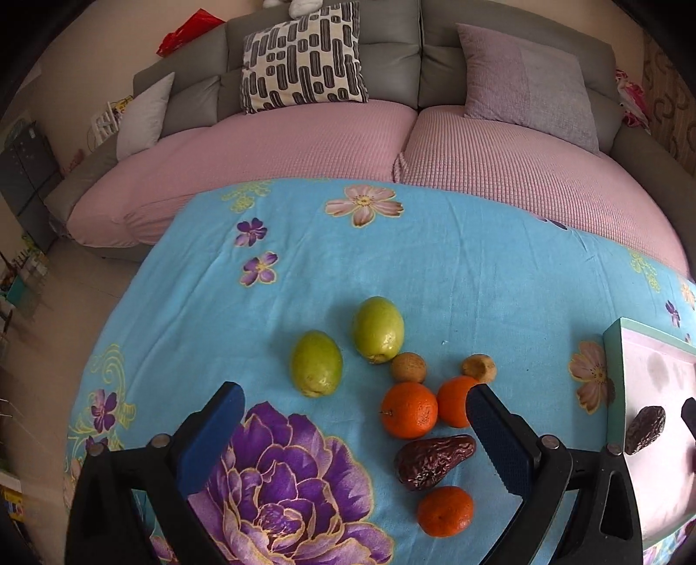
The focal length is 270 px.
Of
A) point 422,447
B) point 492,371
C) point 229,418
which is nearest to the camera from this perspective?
point 229,418

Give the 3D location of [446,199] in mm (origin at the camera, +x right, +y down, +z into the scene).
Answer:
(114, -131, 292)

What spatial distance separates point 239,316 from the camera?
0.228 meters

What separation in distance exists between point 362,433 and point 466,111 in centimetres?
70.9

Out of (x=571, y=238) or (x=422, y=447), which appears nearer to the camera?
(x=422, y=447)

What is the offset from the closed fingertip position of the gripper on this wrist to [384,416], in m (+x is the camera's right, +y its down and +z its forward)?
(0.021, 0.036, 0.032)

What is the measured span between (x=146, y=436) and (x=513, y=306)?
35.0cm

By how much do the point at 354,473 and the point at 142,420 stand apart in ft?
0.631

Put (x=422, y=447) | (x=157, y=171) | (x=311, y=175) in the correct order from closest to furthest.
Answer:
(x=422, y=447)
(x=311, y=175)
(x=157, y=171)

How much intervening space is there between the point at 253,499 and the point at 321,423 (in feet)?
0.259

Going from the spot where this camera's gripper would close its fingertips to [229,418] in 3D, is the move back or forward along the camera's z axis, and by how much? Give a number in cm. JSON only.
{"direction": "back", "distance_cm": 4.0}

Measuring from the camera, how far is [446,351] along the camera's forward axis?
20.0 cm

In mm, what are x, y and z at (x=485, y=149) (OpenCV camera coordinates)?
(241, -285, 380)

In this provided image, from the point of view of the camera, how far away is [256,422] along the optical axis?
175 mm

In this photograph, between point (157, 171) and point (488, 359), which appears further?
point (157, 171)

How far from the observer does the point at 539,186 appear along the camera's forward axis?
12.44 inches

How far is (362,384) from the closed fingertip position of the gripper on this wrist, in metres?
0.065

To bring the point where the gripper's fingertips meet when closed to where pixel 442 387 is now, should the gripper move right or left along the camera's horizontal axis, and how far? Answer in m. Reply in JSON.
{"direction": "right", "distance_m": 0.060}

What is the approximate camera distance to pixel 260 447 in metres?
0.165

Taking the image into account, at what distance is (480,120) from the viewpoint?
470 millimetres

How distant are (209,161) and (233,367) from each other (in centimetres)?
50.7

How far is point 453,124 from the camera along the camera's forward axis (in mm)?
467

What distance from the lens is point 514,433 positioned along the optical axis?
6.9 centimetres

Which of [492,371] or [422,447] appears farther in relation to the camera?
[492,371]

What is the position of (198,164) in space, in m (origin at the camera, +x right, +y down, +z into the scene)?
(-0.356, -0.326, 0.473)

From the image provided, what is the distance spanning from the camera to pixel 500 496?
5.11 inches

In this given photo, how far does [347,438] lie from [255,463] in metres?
0.069
